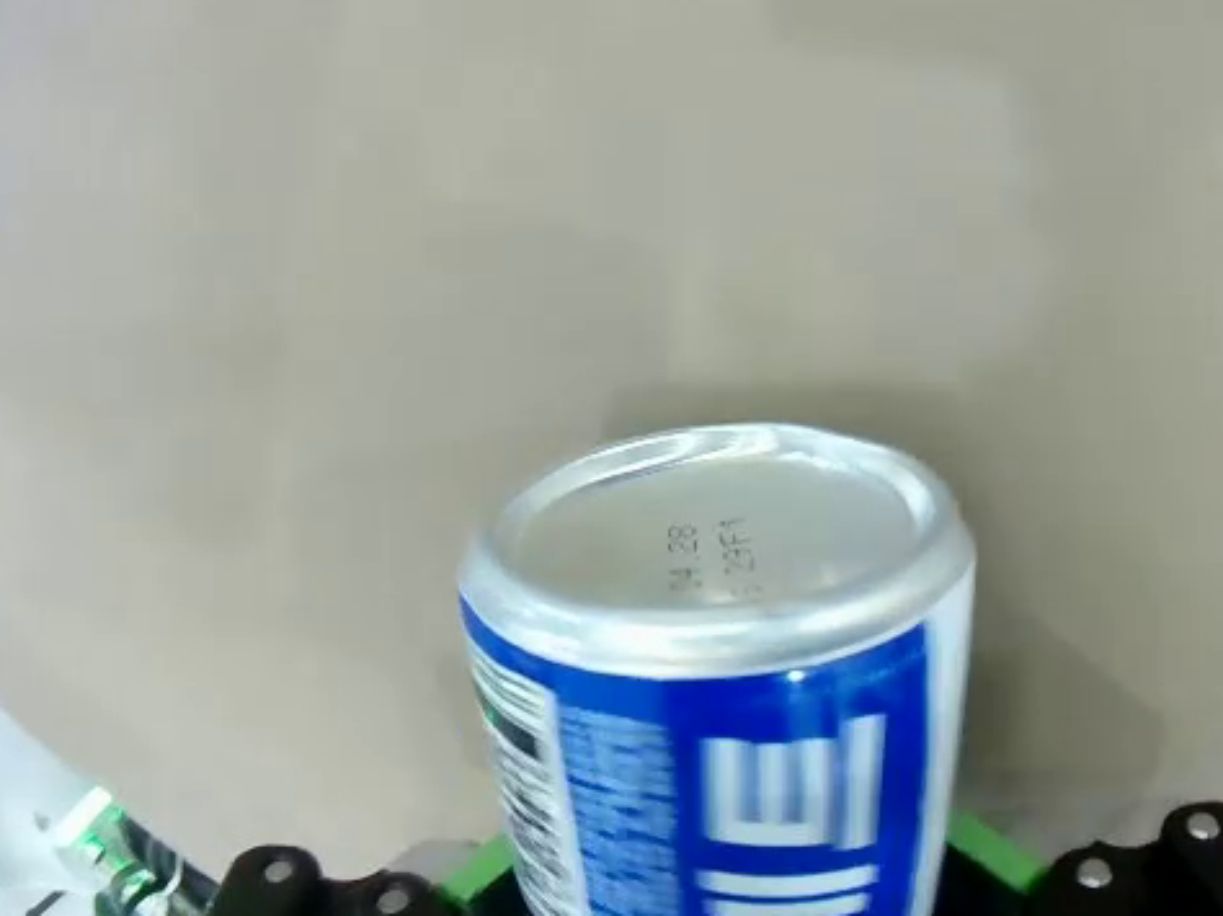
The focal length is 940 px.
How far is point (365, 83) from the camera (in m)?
0.10
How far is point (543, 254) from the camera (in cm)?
10.6
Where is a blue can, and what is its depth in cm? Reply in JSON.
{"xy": [715, 617], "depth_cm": 7.3}
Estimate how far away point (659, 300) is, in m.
0.10
